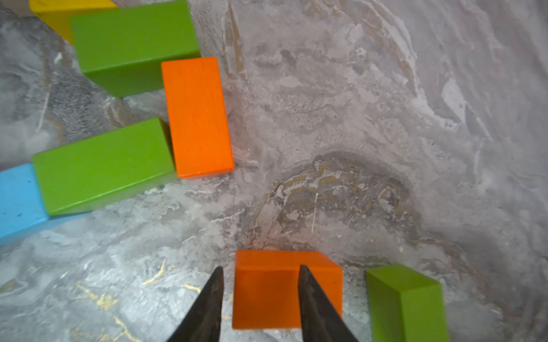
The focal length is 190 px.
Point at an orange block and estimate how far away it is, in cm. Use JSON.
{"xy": [198, 124], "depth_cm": 10.2}
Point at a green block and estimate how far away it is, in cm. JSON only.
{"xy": [124, 39], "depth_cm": 10.1}
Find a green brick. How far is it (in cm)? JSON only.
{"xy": [404, 295], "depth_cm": 10.8}
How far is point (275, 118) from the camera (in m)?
0.14
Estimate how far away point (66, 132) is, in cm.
12.0
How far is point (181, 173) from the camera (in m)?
0.10
